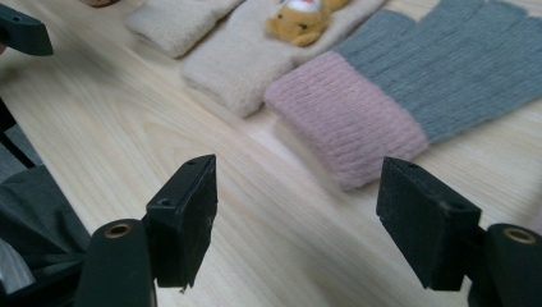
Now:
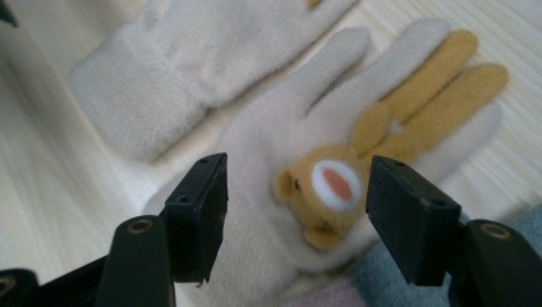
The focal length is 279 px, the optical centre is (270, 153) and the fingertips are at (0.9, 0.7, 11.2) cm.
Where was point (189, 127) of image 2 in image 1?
[206, 26]
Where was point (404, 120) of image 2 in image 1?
out of view
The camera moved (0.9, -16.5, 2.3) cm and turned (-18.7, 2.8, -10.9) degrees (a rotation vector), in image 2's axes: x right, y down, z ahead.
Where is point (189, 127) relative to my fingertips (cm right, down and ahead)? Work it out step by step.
Match in image 1: (206, 26)
Lens distortion: small
Corrected for the turn = (206, 26) rotated by (18.7, -2.8, 10.9) degrees = (215, -127)
Disparity in y = -127 - 127 = -254 px
Pixels from centre = -127 - 153 = -280 px
Depth = (focal length · move down - pixels from centre · move ahead) / disparity = (279 · (-16.5) - (-280) · 2.3) / (-254) = (-4603.5 - (-644)) / (-254) = -3959.5 / (-254) = 15.6 cm
Right of the camera = (x - centre x) · depth / focal length = (189 - 270) · 15.6 / 279 = -4.5 cm
Down from the camera = (y - centre y) · depth / focal length = (127 - 153) · 15.6 / 279 = -1.5 cm
From the fingertips = (right, down, depth) - fingertips = (-4.5, -1.5, 15.6) - (0.9, 0.7, 11.2) = (-5.4, -2.2, 4.4) cm
If I closed now, would that point be between the fingertips? no
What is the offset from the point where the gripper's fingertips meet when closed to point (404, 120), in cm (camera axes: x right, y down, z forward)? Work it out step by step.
Match in image 1: out of view, so can't triangulate
Depth by eye ≈ 14.3 cm
Right of the camera = (x - centre x) · depth / focal length = (404 - 270) · 14.3 / 279 = 6.9 cm
Down from the camera = (y - centre y) · depth / focal length = (120 - 153) · 14.3 / 279 = -1.7 cm
From the fingertips = (right, down, depth) - fingertips = (6.9, -1.7, 14.3) - (0.9, 0.7, 11.2) = (6.0, -2.4, 3.1) cm
If I closed now, would that point be between the fingertips? no
